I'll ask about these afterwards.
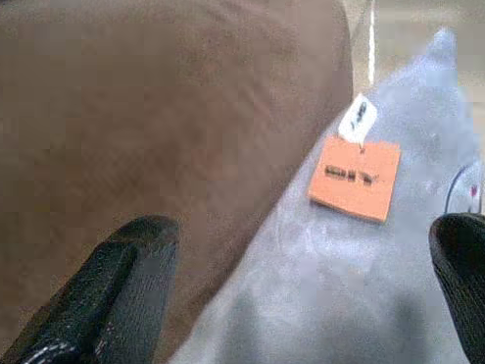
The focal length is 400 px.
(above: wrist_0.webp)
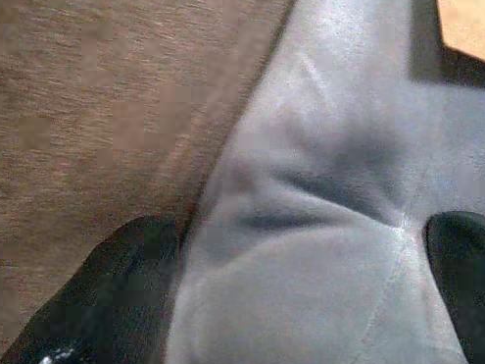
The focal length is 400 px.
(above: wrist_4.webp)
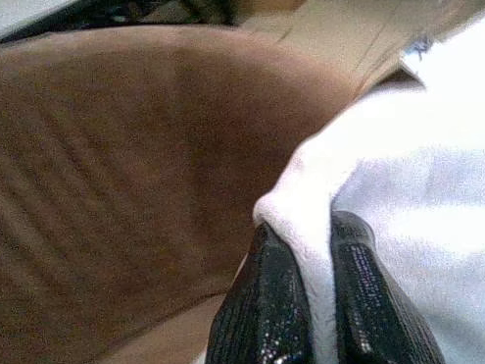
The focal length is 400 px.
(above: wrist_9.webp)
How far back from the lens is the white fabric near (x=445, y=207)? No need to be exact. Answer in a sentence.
The camera sees the white fabric near (x=445, y=207) at a depth of 11 centimetres.
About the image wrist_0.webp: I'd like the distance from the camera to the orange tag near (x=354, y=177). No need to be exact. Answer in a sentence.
The estimated depth of the orange tag near (x=354, y=177) from the camera is 20 centimetres.
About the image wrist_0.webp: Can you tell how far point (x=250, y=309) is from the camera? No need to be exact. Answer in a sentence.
The range from the camera to point (x=250, y=309) is 17 centimetres.
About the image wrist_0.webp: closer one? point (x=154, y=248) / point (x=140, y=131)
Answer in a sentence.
Of point (x=154, y=248) and point (x=140, y=131), the camera is closer to point (x=154, y=248).
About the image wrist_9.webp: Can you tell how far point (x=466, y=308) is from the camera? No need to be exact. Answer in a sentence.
The photo places point (x=466, y=308) at a depth of 9 centimetres.
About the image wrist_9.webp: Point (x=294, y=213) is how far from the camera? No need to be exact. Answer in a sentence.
The depth of point (x=294, y=213) is 8 centimetres.
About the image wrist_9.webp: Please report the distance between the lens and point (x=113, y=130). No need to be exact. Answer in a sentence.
Along the camera's viewing axis, point (x=113, y=130) is 47 centimetres out.
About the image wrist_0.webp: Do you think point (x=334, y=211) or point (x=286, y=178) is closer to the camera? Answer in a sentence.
Of point (x=334, y=211) and point (x=286, y=178), nearest the camera position is point (x=334, y=211).
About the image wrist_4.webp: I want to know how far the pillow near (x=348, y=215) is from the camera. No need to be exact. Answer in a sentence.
The estimated depth of the pillow near (x=348, y=215) from the camera is 10 centimetres.
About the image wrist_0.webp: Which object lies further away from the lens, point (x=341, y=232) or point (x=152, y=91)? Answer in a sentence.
Of point (x=341, y=232) and point (x=152, y=91), the camera is farther from point (x=152, y=91).
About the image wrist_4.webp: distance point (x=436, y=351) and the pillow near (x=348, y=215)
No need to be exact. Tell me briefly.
Straight-line distance, point (x=436, y=351) to the pillow near (x=348, y=215): 4 centimetres.
